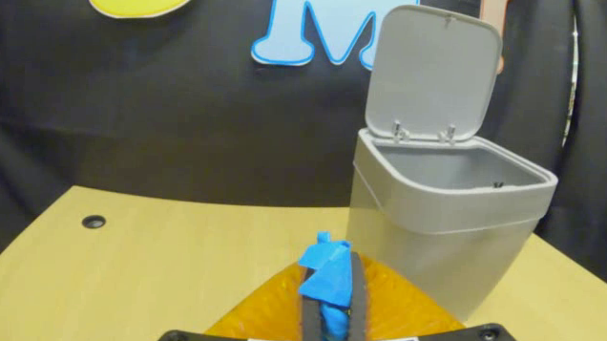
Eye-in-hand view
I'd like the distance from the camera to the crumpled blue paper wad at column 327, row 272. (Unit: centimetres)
11.9 centimetres
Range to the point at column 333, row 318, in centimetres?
9.6 centimetres
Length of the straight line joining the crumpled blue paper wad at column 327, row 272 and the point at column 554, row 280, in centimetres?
67.9 centimetres
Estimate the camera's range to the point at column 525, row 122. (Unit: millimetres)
784 millimetres
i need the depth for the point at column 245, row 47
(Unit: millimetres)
601 millimetres
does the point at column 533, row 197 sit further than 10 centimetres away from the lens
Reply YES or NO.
YES
